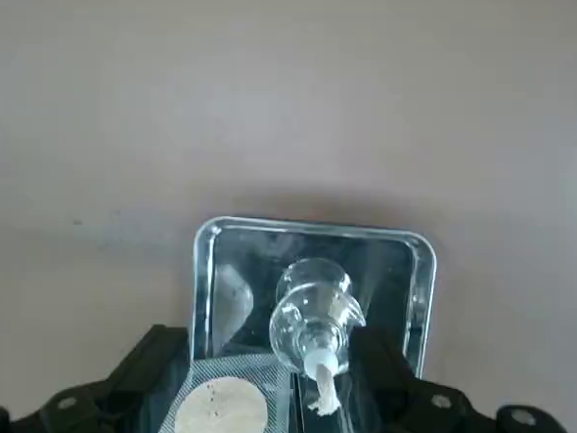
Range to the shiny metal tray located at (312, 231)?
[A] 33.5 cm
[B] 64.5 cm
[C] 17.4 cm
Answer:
A
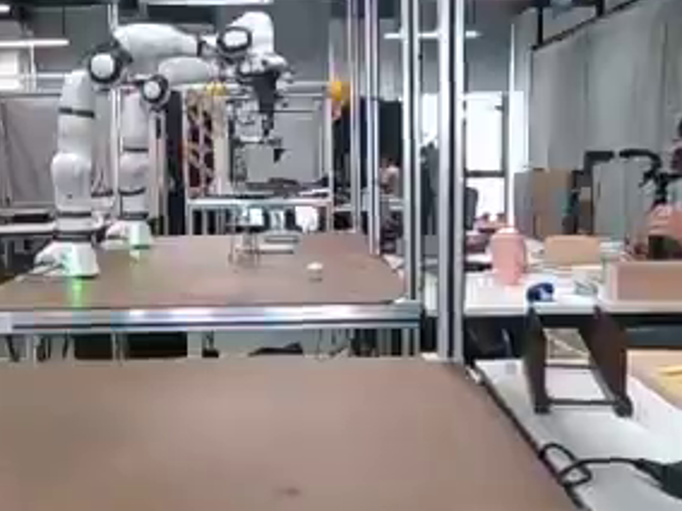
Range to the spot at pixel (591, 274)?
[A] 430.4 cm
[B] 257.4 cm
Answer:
B
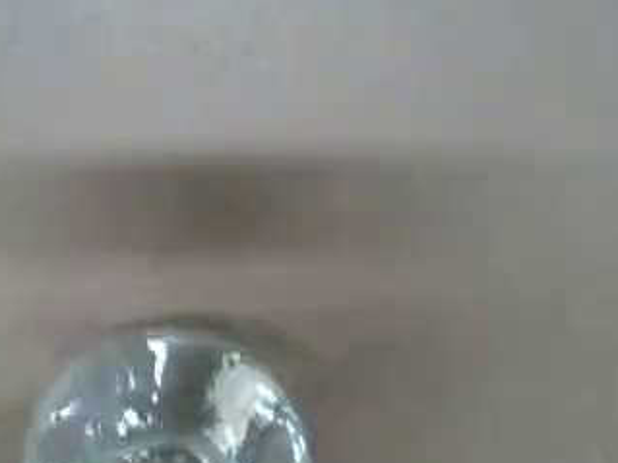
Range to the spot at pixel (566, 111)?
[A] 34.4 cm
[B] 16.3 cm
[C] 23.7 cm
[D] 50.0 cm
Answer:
C
